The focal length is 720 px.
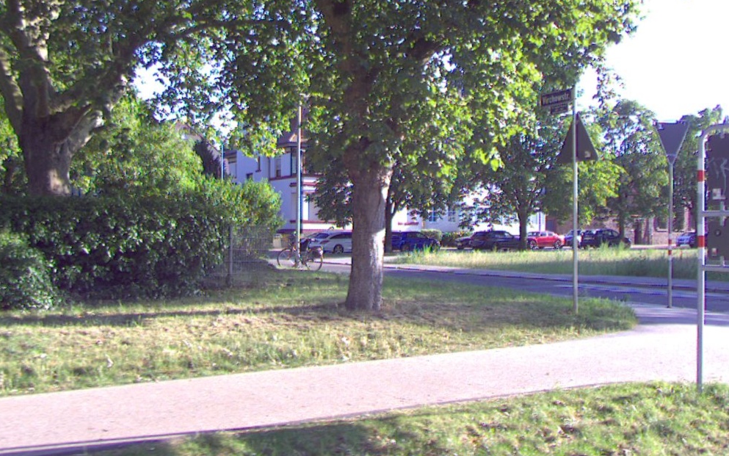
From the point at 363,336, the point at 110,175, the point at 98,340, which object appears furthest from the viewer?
the point at 110,175

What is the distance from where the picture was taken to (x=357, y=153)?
974 cm

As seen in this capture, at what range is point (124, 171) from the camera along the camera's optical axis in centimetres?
2159

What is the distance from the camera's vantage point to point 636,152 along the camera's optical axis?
2108 inches

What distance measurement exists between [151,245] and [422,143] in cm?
464

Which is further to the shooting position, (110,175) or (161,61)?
(110,175)

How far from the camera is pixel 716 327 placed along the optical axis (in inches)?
423

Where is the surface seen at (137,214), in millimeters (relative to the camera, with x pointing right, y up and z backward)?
(-3509, 207, -10860)

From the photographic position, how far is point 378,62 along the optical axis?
32.8 ft

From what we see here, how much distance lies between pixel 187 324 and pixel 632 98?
51234 millimetres

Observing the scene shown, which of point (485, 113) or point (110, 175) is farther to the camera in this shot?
point (110, 175)

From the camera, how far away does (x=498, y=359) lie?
7.57 metres

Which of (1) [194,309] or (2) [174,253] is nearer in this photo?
(1) [194,309]

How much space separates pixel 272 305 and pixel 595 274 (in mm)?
15300

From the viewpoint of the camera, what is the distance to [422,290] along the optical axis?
12.6 meters

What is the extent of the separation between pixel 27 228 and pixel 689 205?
8242 millimetres

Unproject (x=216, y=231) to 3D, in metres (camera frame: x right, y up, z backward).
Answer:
(-2.48, -0.06, -11.90)

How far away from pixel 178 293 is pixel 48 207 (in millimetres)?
2280

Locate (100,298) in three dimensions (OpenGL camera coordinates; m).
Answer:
(-3.74, -0.96, -9.89)

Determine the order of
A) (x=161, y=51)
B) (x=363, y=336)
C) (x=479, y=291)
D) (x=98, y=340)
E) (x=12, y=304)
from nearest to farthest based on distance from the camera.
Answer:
(x=98, y=340) < (x=363, y=336) < (x=12, y=304) < (x=161, y=51) < (x=479, y=291)

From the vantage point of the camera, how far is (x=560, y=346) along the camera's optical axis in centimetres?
838

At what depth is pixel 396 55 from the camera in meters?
9.09

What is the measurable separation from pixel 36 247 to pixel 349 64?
513 centimetres
